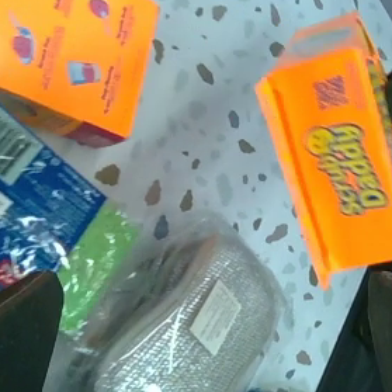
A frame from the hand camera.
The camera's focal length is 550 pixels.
Euclidean distance the held pack located at [339, 163] to the surface at [18, 203]: 6.2in
the held pack located at [339, 163] z-depth: 9.7in
more distant: the surface at [3, 190] or the silvery pack located at [184, 339]: The silvery pack located at [184, 339]
depth diff the surface at [222, 364] - the surface at [373, 258]: 4.1in
camera depth of the surface at [128, 155]: 15.8in
sensor-to-surface at [18, 203] distance: 11.0in
straight-line distance the surface at [79, 59] to the silvery pack located at [184, 339]: 7.2in
